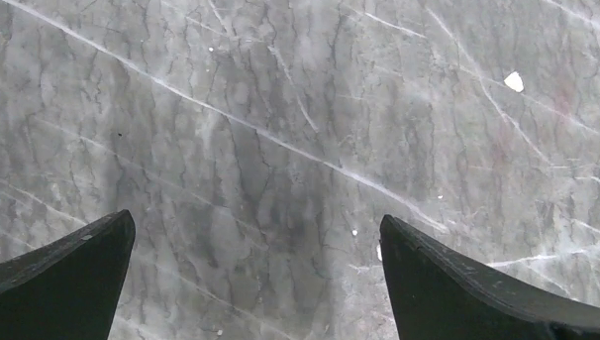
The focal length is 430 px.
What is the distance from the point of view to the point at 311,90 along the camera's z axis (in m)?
0.204

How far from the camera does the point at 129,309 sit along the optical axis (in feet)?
0.606

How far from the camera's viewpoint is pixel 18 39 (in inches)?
7.51

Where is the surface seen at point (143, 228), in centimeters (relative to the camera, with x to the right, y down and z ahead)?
(-7.1, 2.6, 18.9)

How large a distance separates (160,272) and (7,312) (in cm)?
11.4

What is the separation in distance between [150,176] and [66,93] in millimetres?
55

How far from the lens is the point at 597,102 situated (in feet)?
0.722

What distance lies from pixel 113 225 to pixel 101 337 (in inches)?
1.28

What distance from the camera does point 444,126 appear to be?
0.688 feet

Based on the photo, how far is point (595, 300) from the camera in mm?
209

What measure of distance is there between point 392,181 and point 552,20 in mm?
118

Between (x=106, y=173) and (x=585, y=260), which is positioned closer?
(x=106, y=173)

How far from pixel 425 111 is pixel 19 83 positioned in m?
0.191

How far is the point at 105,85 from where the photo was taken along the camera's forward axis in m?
0.193

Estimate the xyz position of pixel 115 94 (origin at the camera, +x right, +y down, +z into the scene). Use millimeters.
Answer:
(-86, -35, 193)

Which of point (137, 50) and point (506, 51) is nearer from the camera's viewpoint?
point (137, 50)

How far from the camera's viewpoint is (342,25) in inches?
8.24

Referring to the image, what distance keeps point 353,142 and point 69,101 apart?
134 millimetres

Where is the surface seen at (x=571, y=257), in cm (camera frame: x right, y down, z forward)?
(12.9, 4.2, 21.0)

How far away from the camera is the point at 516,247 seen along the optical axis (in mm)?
208

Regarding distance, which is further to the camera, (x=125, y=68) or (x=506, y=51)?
(x=506, y=51)
